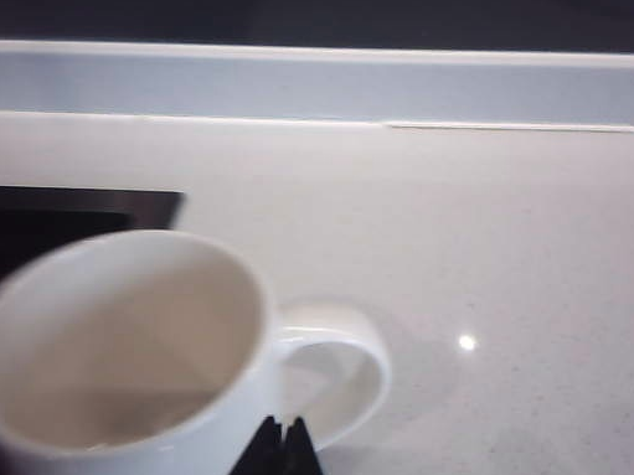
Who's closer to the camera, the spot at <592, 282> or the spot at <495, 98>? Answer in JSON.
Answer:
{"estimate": "spot at <592, 282>"}
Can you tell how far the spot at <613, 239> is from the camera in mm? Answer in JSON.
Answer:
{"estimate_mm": 329}
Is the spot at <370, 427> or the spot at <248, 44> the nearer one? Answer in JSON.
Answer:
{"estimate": "spot at <370, 427>"}
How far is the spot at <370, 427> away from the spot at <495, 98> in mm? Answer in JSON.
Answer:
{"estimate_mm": 283}
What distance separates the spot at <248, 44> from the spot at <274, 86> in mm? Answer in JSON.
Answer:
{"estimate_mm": 40}
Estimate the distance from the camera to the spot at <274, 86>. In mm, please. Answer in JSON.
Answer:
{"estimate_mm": 422}
